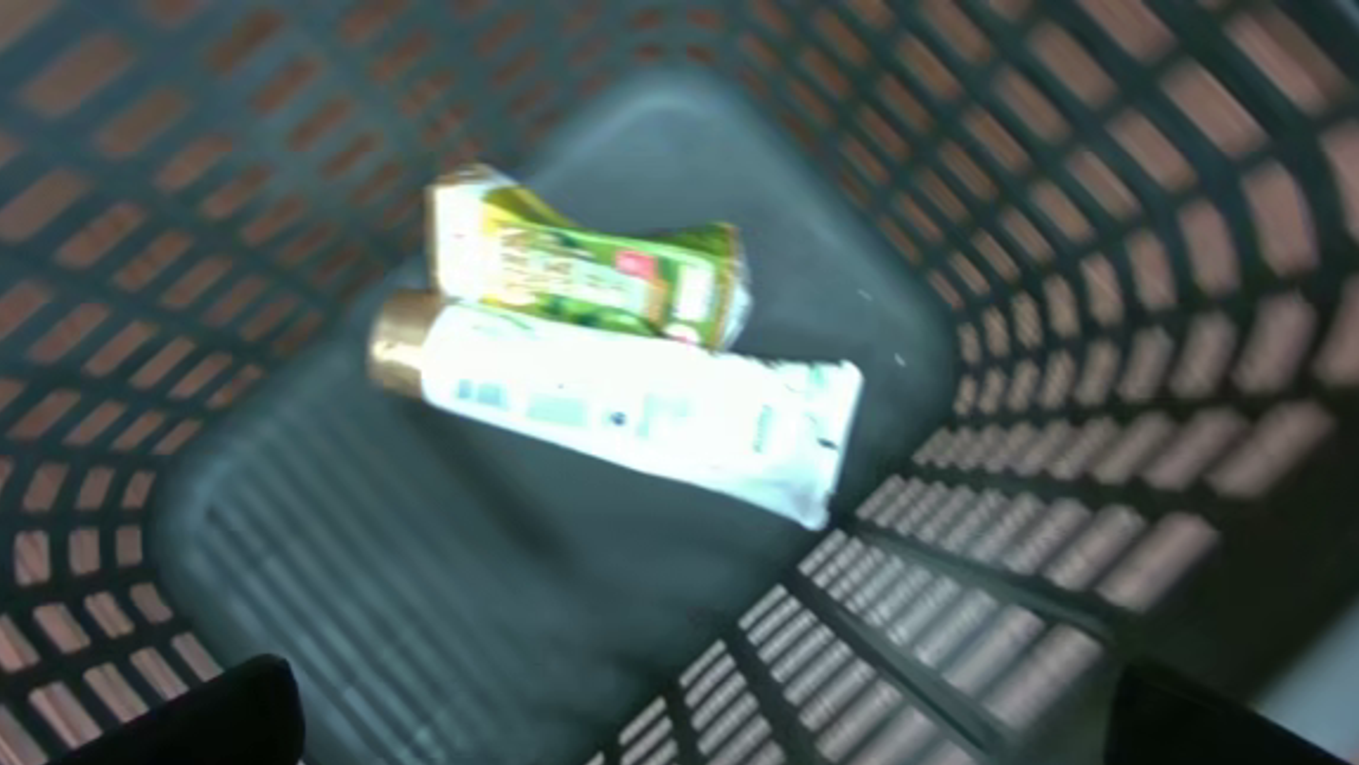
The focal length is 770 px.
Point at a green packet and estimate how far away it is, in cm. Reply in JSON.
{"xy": [657, 285], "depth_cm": 31.8}
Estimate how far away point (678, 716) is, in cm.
31.1
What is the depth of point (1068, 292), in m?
0.274
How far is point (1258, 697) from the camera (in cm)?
12.7
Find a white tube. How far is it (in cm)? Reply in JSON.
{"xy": [720, 422], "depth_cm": 33.5}
